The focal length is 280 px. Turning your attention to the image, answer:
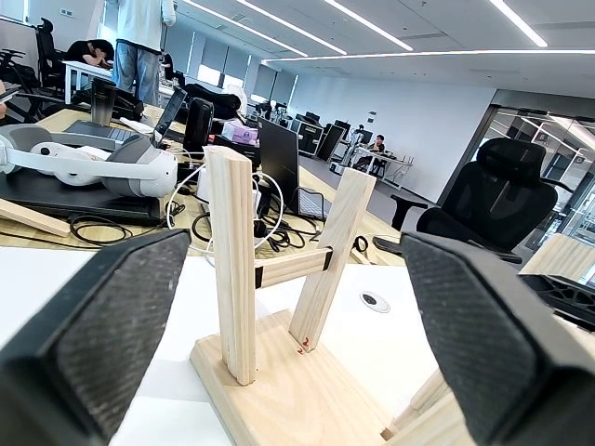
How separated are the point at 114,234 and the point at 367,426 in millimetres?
455

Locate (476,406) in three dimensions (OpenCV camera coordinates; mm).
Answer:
(39, 38, 61)

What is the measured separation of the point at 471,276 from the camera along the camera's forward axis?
6.2cm

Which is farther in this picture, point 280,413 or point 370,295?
point 370,295

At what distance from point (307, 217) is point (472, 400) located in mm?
812

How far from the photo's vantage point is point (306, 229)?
2.555ft

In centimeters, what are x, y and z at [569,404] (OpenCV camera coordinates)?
(4.3, 2.8, 4.4)

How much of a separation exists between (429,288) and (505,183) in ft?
5.196

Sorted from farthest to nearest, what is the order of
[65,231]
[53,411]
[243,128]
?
[243,128] > [65,231] > [53,411]

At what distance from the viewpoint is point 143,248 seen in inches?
2.75

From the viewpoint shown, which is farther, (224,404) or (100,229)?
(100,229)

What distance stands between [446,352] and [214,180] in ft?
0.512

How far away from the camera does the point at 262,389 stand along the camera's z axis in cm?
26.3

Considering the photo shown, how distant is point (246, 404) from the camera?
0.247 meters

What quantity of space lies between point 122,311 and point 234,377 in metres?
0.239

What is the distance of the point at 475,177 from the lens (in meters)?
1.492

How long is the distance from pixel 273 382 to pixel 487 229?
1.468 metres

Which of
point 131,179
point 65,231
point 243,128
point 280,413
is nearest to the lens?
point 280,413

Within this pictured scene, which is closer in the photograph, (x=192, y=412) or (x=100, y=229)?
(x=192, y=412)

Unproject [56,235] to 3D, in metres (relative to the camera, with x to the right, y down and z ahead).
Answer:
(-0.354, 0.009, 0.418)

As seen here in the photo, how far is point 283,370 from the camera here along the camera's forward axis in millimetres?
290

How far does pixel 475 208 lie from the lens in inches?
57.55

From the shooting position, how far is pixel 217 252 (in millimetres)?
210
